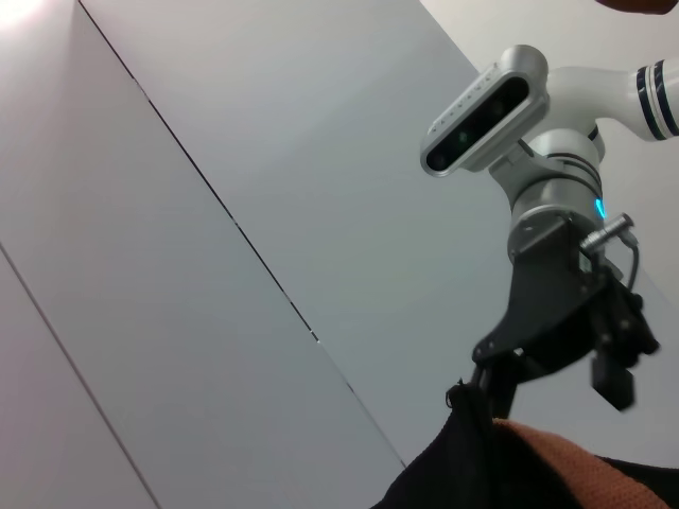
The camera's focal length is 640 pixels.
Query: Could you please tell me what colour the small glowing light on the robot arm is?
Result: Bright blue
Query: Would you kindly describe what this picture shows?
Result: A robot arm with a camera mounted on it and a dark gripper holds black and orange fabric in front of pale, smooth panels.
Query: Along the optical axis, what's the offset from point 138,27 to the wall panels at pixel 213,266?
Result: -14.8 centimeters
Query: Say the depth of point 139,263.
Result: 68.6 centimeters
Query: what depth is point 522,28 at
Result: 170.4 centimeters
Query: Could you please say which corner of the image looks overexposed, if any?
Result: The top left corner
